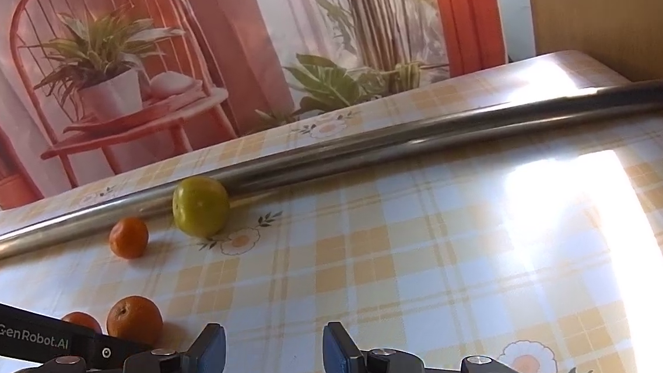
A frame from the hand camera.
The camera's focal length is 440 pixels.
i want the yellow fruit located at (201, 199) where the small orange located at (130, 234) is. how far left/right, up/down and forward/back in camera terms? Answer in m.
left 0.064m, down 0.026m, forward 0.023m
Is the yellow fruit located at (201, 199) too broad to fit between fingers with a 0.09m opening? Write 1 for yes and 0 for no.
0
